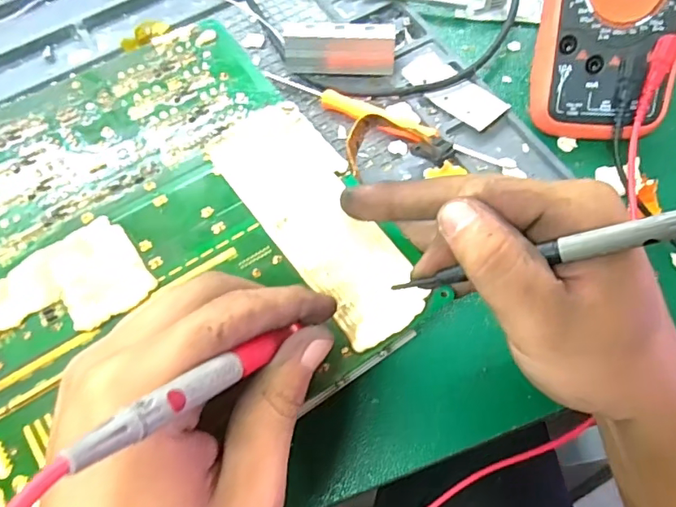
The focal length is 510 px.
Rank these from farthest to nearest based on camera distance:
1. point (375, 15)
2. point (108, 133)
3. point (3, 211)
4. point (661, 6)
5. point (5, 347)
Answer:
point (375, 15) > point (661, 6) > point (108, 133) > point (3, 211) > point (5, 347)

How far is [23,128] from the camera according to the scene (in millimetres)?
258

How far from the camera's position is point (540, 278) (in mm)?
170

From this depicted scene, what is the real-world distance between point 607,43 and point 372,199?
0.599 feet

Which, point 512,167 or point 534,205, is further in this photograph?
point 512,167

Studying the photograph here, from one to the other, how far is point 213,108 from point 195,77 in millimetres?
24

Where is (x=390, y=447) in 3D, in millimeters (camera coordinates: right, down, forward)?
(26, 96, 246)

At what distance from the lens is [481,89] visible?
33.6cm

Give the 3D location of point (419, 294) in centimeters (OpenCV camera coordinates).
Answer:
(3.5, 1.8, 21.8)

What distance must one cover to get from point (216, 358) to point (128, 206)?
125 millimetres

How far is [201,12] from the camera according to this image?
389mm

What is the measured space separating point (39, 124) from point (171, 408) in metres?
0.20

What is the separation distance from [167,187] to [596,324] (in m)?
0.19

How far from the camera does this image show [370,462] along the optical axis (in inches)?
9.56

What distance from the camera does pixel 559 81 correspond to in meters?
0.30

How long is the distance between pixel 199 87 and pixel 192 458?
0.20 metres

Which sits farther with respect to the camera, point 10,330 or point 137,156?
point 137,156

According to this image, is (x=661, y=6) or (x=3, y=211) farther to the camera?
(x=661, y=6)

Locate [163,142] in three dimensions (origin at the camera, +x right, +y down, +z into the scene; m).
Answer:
(-0.084, -0.053, 0.256)

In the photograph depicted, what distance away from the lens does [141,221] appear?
0.768 feet

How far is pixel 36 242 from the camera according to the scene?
0.23m

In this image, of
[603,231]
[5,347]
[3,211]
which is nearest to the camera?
[603,231]

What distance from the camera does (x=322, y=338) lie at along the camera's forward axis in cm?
16.4
